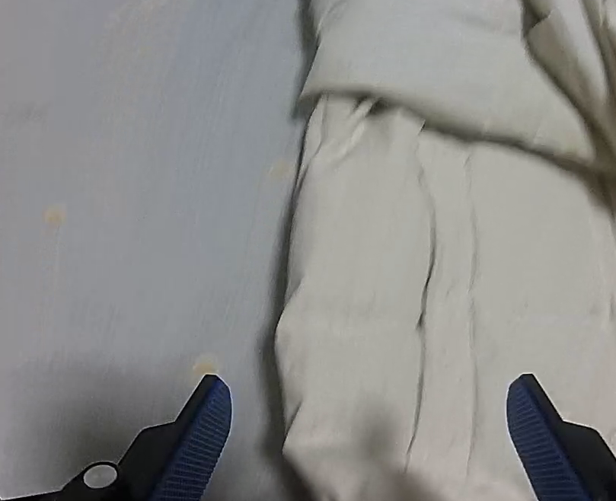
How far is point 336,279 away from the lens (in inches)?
7.85

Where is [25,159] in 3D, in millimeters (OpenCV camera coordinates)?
(-156, -50, 220)

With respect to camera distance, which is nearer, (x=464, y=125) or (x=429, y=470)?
(x=429, y=470)

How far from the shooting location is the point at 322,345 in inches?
7.38

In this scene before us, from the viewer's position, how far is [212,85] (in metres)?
0.259

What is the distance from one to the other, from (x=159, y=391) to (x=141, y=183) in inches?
4.10

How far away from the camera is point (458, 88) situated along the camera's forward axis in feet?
0.778

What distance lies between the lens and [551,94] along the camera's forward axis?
245 millimetres

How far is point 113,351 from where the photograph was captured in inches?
8.00

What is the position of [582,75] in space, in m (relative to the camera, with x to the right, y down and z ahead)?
(0.157, -0.106, 0.229)

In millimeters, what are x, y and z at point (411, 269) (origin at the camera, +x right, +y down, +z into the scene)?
(47, 8, 212)

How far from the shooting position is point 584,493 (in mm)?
63

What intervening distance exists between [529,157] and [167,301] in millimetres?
227

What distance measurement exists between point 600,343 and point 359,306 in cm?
15.7

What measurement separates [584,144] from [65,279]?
0.998 ft

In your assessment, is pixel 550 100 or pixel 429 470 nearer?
pixel 429 470

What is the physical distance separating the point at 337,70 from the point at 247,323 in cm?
13.6

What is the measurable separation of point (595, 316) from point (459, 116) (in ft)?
0.470

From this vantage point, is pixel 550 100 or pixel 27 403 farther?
pixel 550 100

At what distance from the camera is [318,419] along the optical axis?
17.5cm

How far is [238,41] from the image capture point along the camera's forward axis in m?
0.273
